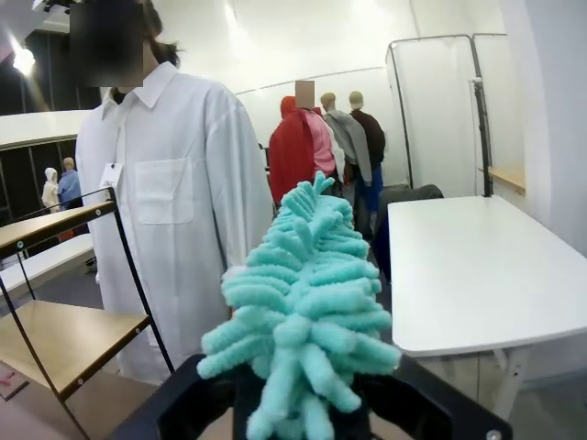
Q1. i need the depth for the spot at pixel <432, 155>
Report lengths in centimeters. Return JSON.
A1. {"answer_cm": 326.8}

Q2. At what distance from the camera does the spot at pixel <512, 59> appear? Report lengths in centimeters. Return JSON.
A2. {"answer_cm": 114.2}

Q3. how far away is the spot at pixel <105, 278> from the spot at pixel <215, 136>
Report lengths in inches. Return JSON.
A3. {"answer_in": 17.4}

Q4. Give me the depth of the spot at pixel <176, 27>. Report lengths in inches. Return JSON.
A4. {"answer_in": 205.4}

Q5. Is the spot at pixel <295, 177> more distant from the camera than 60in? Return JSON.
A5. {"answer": true}

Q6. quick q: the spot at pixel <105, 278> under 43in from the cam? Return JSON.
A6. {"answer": true}

